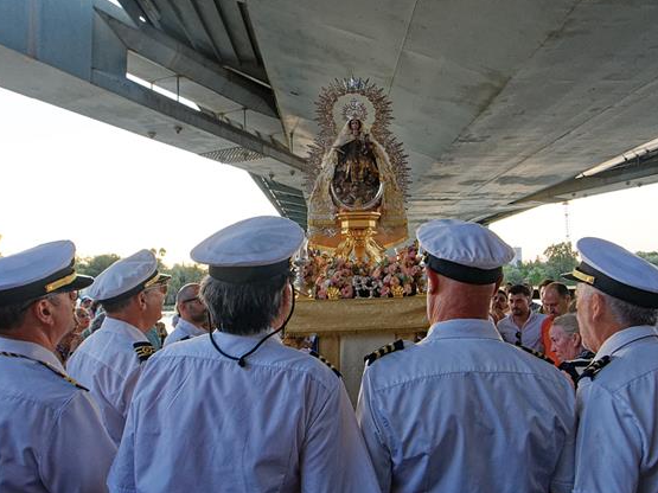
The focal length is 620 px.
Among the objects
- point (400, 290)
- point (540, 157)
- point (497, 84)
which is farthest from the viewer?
point (540, 157)

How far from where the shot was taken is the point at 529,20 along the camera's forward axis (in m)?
6.26

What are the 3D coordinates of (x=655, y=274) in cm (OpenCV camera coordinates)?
(108, 9, 199)

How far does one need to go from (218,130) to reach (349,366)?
8.67 meters

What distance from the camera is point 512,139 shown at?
11.2 metres

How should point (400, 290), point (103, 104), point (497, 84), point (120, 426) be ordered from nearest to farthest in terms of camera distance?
point (120, 426), point (400, 290), point (497, 84), point (103, 104)

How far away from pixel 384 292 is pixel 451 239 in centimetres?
287

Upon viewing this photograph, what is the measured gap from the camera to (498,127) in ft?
33.9

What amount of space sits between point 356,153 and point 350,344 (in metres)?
2.01

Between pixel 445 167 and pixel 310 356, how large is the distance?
12228mm

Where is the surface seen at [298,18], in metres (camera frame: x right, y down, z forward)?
(-0.39, -2.90, 7.90)

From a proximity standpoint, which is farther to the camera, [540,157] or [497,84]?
[540,157]

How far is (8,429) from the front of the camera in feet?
6.20

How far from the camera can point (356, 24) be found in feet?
24.7

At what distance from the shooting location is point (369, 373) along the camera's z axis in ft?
6.35

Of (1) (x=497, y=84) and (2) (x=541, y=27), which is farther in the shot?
(1) (x=497, y=84)

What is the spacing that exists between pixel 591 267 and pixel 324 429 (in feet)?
3.40

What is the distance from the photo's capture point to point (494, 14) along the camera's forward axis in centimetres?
633

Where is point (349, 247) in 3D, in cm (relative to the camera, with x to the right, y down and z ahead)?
(19, 1, 577)

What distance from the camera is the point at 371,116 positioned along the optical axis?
21.0 ft

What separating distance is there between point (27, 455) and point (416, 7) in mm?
6014

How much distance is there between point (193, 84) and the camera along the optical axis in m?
12.0

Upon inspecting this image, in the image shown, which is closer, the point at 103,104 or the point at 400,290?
the point at 400,290
